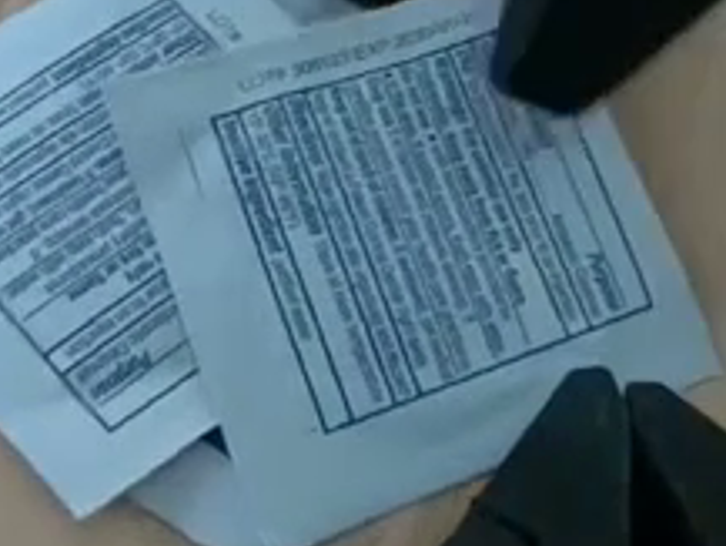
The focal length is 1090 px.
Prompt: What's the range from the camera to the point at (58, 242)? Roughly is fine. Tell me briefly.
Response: Close to 104 mm.

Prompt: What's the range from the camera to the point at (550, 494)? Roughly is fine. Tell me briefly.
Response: Close to 78 mm.

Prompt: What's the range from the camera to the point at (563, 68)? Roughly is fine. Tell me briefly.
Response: Close to 91 mm.

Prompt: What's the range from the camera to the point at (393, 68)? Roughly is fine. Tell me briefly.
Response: Close to 112 mm.

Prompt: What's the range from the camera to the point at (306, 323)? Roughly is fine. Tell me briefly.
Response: Close to 102 mm.

